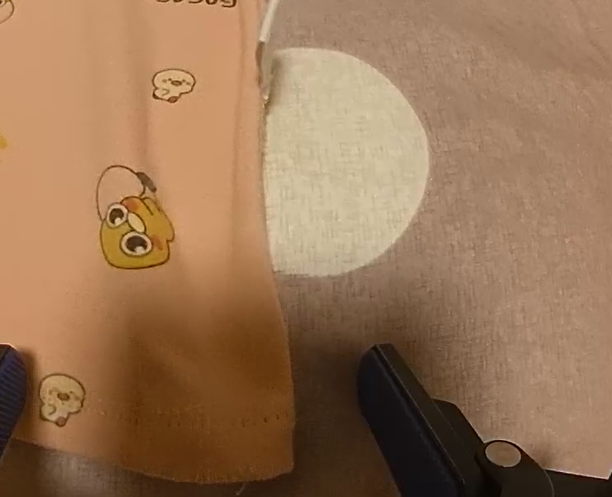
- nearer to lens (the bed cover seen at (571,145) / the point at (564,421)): the point at (564,421)
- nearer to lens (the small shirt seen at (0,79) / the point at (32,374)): the point at (32,374)
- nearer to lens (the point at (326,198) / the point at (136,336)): the point at (136,336)
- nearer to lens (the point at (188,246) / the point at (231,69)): the point at (188,246)
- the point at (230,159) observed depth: 12cm
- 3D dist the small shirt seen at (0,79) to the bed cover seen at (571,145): 17cm
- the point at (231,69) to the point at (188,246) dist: 5cm
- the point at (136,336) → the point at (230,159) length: 5cm
